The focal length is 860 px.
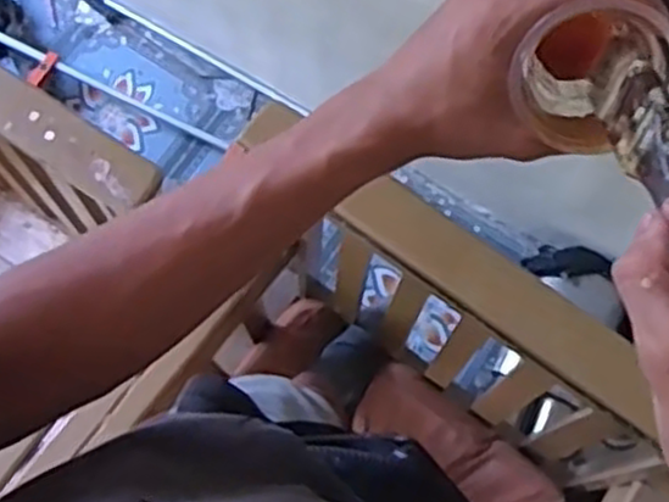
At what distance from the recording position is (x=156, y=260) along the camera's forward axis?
39.8 centimetres

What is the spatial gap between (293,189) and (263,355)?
1068 mm

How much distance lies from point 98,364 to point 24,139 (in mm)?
696

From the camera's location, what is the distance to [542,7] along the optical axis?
349mm

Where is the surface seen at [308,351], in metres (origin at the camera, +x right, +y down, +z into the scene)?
(-0.043, 0.164, 1.439)

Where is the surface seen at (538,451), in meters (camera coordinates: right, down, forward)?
(0.316, 0.308, 1.358)

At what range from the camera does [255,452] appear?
1.537ft

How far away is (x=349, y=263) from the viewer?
1.25 meters

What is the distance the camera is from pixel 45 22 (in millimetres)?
2059

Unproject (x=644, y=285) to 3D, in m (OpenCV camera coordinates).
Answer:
(0.103, 0.011, 0.288)

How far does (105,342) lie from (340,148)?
142mm

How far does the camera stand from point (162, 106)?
6.612 ft

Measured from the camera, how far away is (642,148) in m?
0.32

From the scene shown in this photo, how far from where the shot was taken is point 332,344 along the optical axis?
1430 millimetres

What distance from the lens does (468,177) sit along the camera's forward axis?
1.88 m
